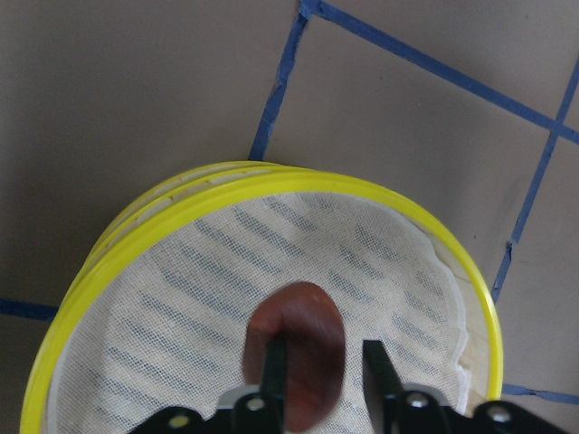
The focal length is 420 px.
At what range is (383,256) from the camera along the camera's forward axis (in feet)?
0.736

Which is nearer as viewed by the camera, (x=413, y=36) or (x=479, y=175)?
(x=413, y=36)

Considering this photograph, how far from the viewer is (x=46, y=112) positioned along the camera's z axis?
242mm

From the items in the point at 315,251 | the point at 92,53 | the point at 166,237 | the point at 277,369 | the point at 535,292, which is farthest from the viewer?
the point at 535,292

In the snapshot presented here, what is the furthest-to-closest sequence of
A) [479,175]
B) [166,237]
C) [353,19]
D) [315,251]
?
[479,175] > [353,19] > [315,251] > [166,237]

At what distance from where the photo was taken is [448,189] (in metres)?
0.338

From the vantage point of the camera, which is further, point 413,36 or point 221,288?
point 413,36

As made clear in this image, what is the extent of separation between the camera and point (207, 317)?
0.657 feet

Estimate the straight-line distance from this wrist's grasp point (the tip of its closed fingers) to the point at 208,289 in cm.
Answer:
6.8

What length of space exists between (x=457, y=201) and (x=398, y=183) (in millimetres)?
58

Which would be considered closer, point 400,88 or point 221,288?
point 221,288

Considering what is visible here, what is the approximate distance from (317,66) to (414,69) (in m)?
0.077

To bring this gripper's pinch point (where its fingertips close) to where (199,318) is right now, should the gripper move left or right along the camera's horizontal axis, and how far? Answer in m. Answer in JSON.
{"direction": "left", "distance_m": 0.056}

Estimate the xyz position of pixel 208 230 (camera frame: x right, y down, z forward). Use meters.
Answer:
(-0.038, 0.005, 0.189)

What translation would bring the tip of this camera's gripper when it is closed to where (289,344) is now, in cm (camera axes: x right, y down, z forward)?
(-1.3, -0.9, 0.2)

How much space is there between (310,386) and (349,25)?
237 millimetres

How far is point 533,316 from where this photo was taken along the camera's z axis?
0.392 metres

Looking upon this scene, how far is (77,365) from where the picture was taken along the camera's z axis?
17.8 centimetres

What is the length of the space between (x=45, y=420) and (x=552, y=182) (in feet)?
1.325

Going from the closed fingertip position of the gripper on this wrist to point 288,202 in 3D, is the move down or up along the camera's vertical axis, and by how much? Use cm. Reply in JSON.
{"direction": "up", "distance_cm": 6.5}

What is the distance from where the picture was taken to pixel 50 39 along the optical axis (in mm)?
236

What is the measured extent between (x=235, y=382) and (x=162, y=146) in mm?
149

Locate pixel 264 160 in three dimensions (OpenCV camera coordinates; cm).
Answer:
(-1.9, -4.0, 28.7)

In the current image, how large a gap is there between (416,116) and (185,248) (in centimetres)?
21.3

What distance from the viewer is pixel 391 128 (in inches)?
12.32

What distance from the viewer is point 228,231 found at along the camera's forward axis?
0.193 metres

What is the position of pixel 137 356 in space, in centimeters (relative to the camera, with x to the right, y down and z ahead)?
(-7.0, 6.3, 19.0)
